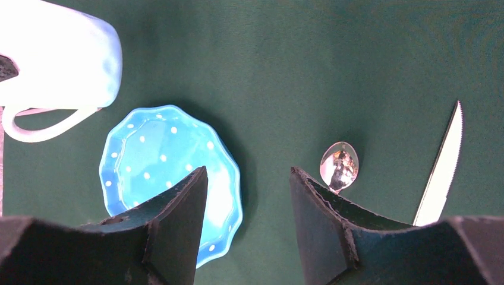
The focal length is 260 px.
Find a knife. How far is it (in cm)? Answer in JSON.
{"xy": [432, 201], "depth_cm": 23.0}
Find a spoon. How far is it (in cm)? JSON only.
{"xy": [340, 160], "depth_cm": 22.7}
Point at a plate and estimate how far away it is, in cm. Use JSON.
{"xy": [161, 143], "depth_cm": 30.7}
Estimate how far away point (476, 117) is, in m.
0.210
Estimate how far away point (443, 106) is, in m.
0.216
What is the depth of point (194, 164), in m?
0.298
